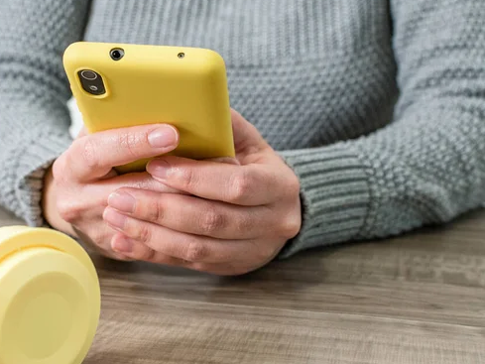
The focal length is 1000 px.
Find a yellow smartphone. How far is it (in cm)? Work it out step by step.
Pixel: (153, 93)
Edge pixels: (63, 63), (230, 119)
Span in pixels = √((230 − 63)² + (119 − 63)²) = 176 px
True span ≈ 7.9 cm
Depth = focal length × true span / span in pixels = 1000 × 7.9 / 176 = 44.9 cm
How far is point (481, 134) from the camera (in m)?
0.64
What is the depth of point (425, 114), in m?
0.66
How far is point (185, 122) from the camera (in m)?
0.47
